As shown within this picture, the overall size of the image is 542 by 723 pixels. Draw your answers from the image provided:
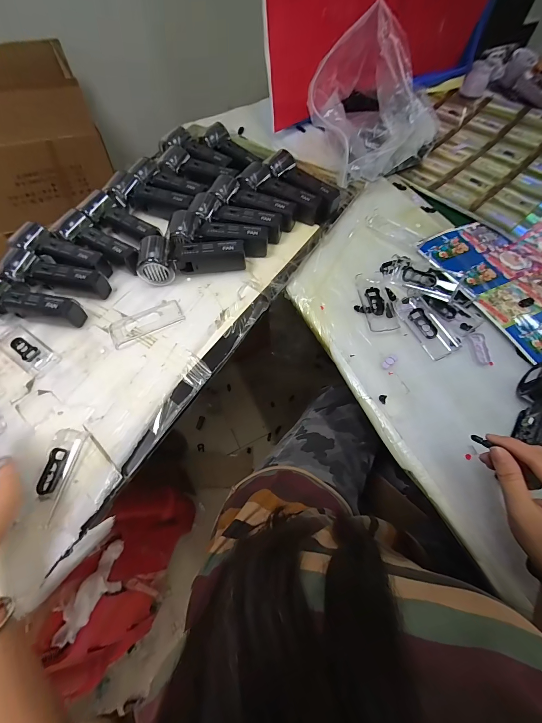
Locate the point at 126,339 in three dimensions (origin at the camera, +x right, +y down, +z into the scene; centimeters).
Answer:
(-21.4, -3.3, 44.5)

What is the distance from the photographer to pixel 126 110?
1.161 meters

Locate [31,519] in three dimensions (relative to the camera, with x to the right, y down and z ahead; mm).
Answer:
(-269, 176, 337)

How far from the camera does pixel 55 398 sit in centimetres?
40.6

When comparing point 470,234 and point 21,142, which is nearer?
point 470,234

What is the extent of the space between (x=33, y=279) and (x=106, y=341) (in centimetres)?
17.4

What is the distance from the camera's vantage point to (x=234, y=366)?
126.4cm

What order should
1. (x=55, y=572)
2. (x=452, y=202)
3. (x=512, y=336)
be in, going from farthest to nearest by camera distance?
(x=452, y=202)
(x=512, y=336)
(x=55, y=572)

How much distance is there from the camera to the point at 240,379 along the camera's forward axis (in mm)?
1253

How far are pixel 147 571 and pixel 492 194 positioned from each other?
3.770ft

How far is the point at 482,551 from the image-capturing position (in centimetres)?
32.8

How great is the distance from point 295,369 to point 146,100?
3.761ft

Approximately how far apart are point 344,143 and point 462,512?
0.638m

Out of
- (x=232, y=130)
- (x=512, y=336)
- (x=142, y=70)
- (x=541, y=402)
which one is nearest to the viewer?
(x=541, y=402)

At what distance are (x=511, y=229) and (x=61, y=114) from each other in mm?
1472

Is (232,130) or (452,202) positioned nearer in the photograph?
(452,202)

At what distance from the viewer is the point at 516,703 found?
158mm

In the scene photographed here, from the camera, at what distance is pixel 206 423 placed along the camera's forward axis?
1.200 meters

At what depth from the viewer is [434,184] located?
0.635 m

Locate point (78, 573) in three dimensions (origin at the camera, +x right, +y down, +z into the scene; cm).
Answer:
(-35.6, 39.1, 55.5)

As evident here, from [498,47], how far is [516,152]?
0.397 m

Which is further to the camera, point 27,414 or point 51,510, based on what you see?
point 27,414

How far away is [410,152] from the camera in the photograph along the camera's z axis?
1.941ft
